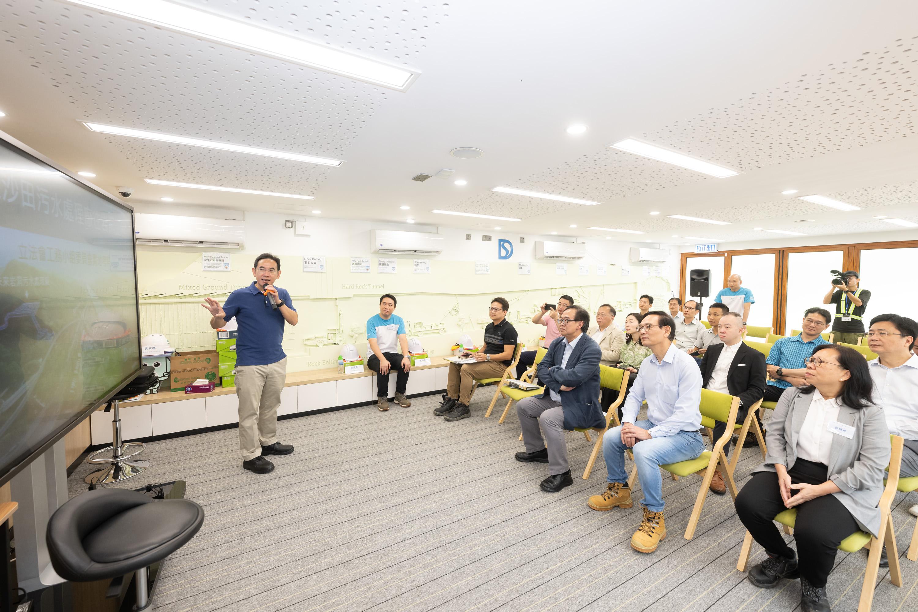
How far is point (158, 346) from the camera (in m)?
4.137
